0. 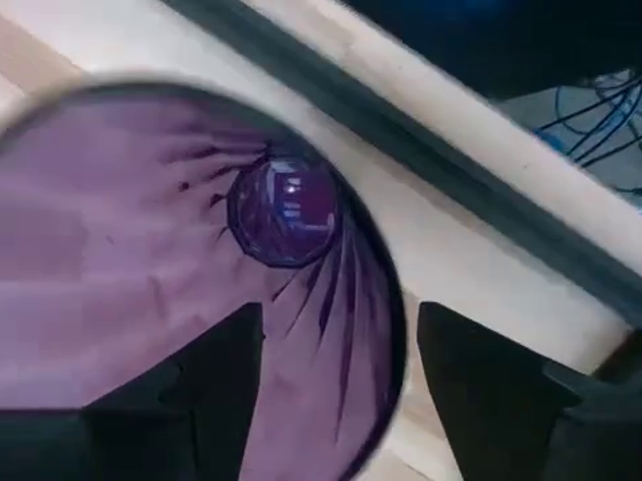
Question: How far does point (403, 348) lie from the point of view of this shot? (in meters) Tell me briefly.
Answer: Estimated at 0.240 m.

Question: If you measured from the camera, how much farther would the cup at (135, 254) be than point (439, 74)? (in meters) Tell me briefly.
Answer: About 0.034 m.

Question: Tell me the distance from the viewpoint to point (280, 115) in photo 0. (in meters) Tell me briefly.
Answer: Around 0.218 m.

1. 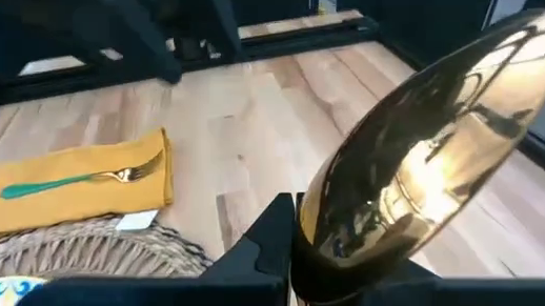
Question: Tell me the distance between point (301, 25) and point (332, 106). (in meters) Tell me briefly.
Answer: Just about 0.325 m.

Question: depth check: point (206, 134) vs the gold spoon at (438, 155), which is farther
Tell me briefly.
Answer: Probably point (206, 134).

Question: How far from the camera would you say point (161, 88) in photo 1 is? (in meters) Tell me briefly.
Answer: Around 0.586 m.

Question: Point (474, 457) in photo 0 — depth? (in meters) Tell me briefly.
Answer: 0.081 m or so.

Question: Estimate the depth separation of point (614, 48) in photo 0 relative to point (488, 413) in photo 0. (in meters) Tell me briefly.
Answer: About 0.283 m.

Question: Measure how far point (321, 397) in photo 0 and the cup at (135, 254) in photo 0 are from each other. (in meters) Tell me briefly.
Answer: 0.134 m

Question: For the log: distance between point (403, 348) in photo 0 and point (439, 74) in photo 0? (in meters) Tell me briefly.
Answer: About 0.142 m apart.

